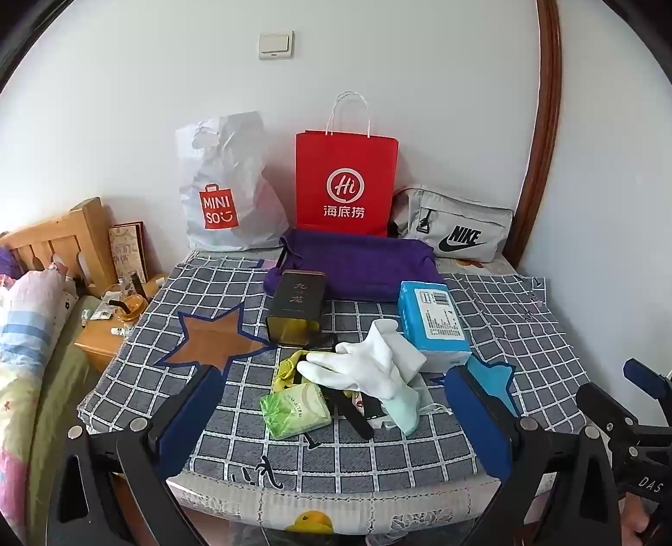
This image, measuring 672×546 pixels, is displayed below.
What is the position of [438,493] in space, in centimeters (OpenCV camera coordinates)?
(12.2, 25.4, 21.3)

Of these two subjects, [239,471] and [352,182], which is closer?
[239,471]

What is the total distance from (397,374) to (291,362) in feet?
0.462

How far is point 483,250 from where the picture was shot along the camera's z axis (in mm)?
647

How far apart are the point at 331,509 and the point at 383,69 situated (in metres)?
0.854

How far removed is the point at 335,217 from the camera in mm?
632

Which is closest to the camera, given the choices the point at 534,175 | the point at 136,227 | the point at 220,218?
the point at 220,218

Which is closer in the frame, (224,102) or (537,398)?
(537,398)

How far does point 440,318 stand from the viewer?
0.387 meters

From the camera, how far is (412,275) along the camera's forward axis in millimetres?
563

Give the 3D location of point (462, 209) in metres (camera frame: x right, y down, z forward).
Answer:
(0.322, -0.167, 0.614)

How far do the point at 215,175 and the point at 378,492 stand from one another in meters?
0.592

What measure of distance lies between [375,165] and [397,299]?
30.3 centimetres

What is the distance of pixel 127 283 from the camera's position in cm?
64.6

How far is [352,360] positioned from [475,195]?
68.7 cm

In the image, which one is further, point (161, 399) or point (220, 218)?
point (220, 218)

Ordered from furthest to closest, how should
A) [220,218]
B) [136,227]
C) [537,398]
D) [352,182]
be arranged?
1. [136,227]
2. [352,182]
3. [220,218]
4. [537,398]

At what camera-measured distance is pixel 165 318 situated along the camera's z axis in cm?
40.3

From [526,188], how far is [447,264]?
1.410ft

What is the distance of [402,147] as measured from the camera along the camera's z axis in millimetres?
649

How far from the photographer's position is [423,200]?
0.621 m

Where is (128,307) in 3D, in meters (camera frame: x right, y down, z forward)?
(-0.477, 0.069, 0.469)

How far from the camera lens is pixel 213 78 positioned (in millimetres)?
511
